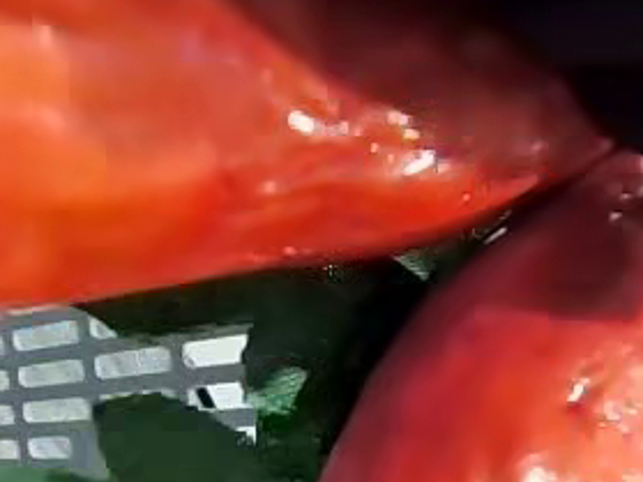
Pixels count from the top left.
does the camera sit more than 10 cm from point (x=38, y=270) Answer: nope
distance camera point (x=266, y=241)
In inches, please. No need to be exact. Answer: 3 in
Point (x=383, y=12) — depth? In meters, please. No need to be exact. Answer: 0.07 m
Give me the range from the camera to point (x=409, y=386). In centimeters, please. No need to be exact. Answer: 6 cm
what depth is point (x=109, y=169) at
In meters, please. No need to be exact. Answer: 0.06 m
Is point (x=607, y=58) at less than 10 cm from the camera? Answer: yep
